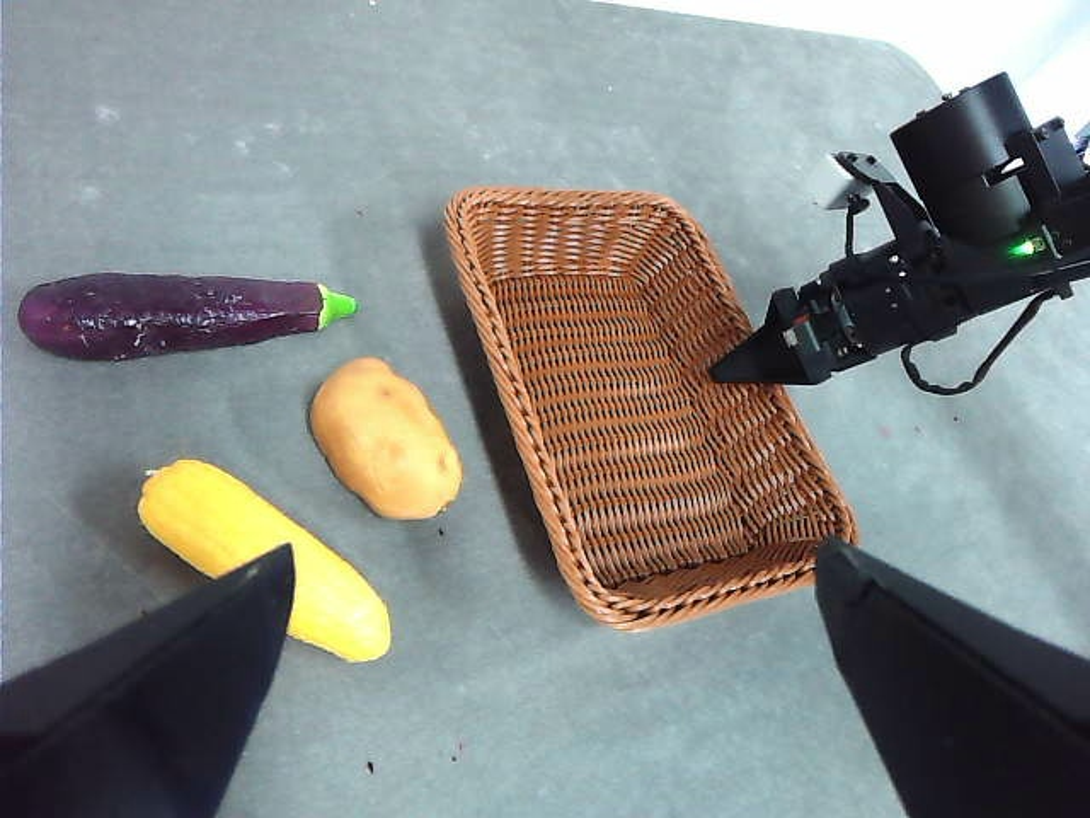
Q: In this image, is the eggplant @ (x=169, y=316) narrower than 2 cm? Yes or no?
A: no
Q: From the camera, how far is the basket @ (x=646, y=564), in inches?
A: Approximately 18.2 in.
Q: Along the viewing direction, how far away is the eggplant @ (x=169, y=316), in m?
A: Around 0.408 m.
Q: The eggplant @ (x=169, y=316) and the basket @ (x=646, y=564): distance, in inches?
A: They're about 11.7 in apart.
